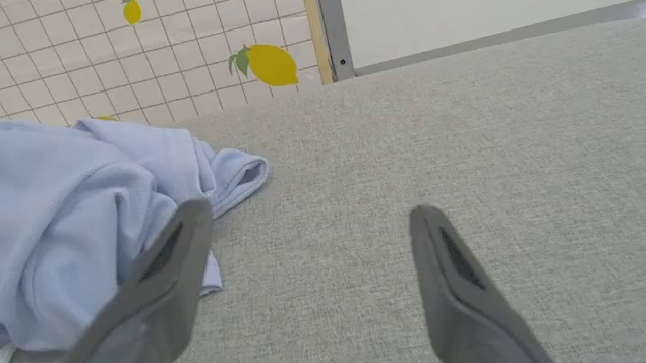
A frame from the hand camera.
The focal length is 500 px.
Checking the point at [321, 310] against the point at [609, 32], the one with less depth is the point at [321, 310].
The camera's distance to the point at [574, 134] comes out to 11.4 in.
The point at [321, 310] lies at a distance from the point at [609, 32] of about 13.1 in.
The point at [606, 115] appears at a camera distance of 11.8 in.
